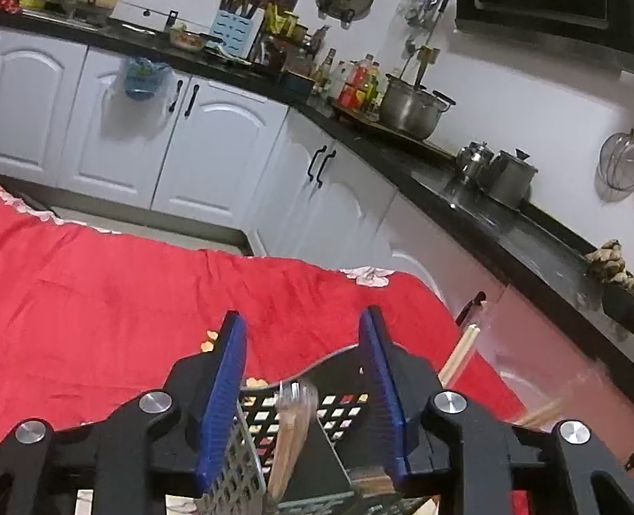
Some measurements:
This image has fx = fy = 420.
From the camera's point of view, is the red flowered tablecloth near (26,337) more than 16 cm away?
yes
